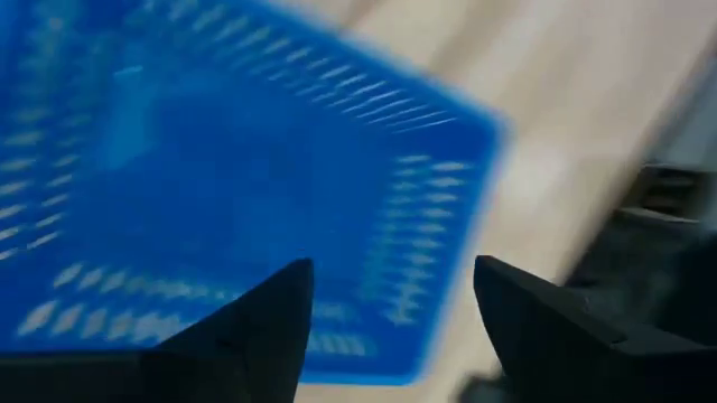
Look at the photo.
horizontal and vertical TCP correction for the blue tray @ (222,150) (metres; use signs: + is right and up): (-0.071, 0.024)
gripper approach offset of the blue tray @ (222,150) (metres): 0.059
